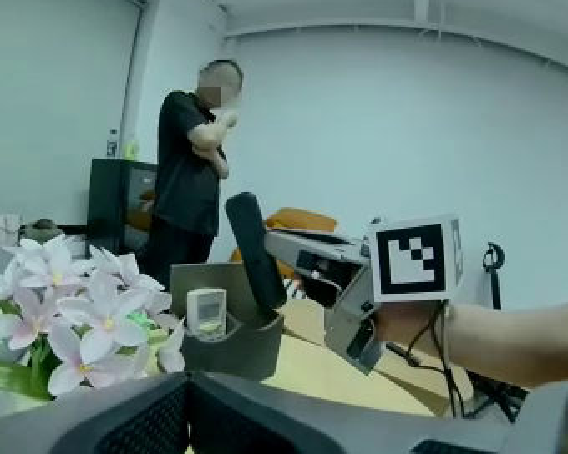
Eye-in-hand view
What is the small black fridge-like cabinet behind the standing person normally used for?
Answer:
Keeping drinks or food cool
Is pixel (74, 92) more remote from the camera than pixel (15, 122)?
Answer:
yes
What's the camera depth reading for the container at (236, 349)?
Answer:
11.7 inches
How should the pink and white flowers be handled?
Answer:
Gently, without crushing the petals
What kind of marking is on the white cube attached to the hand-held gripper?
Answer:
A black and white square-coded pattern
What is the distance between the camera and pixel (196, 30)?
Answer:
84.1 inches
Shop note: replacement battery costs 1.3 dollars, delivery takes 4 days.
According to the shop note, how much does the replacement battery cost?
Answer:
1.3 dollars
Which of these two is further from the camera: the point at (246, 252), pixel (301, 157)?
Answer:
pixel (301, 157)
